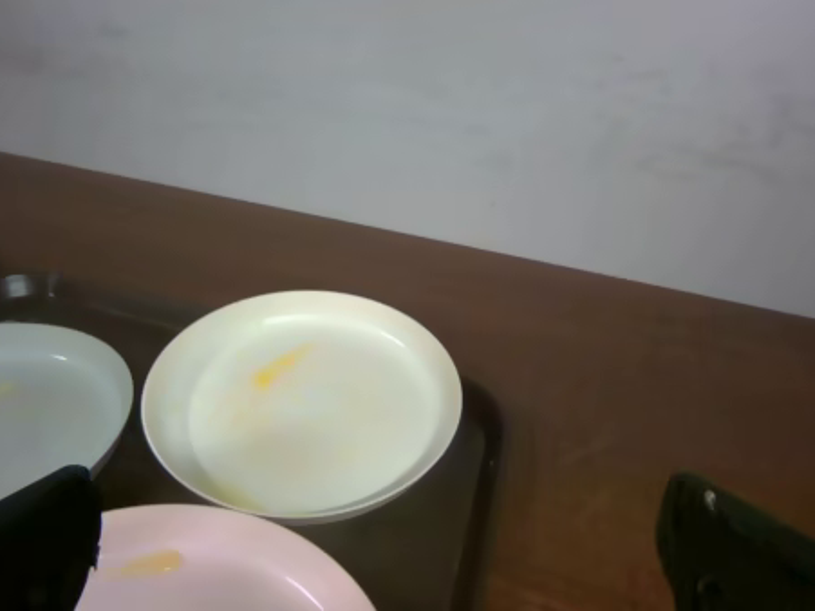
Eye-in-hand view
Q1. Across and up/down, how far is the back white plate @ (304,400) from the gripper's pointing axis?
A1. It's 47 millimetres to the left and 149 millimetres down.

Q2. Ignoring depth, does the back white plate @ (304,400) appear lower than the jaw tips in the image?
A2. No.

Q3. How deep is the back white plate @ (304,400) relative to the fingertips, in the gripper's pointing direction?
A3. That'd be 233 millimetres.

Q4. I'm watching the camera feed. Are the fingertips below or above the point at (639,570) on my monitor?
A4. In the picture, the fingertips are above the point at (639,570).

